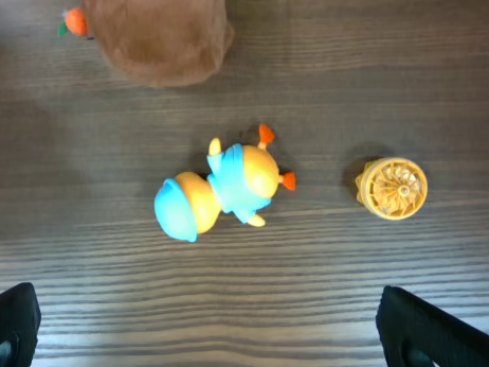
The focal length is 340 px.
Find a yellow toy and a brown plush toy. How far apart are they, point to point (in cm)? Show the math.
Yellow toy: at (391, 181), depth ≈ 27.5 cm
Brown plush toy: at (158, 25), depth ≈ 21.1 cm
Offset in the image plane ≈ 20.2 cm
Depth offset = 27.5 - 21.1 = 6.4 cm
Straight-line distance = √(offset in the image plane² + depth offset²) = √(20.2² + 6.4²) = 21.2 cm
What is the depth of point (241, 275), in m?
0.31
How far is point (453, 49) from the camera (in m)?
0.29
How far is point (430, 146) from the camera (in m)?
0.30
